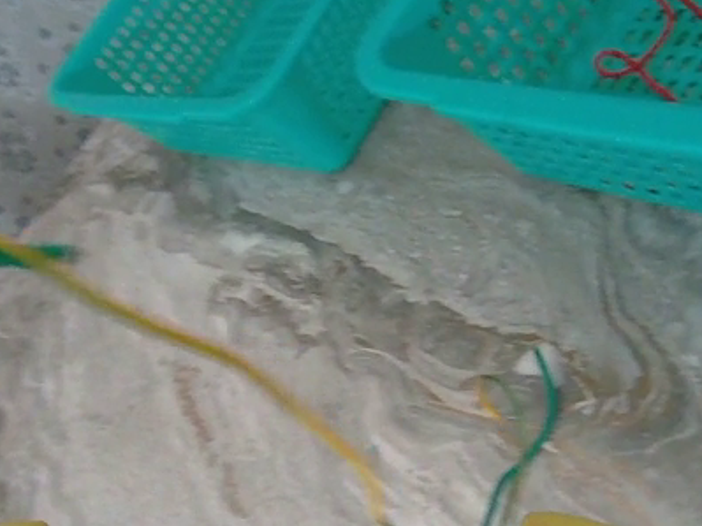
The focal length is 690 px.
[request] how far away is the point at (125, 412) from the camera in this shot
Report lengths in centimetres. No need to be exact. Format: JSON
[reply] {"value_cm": 43}
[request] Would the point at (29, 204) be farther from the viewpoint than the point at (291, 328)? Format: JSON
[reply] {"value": true}
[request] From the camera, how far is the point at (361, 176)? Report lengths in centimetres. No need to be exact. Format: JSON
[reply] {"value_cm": 43}
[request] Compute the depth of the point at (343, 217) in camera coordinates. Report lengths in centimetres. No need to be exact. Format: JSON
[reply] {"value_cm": 42}
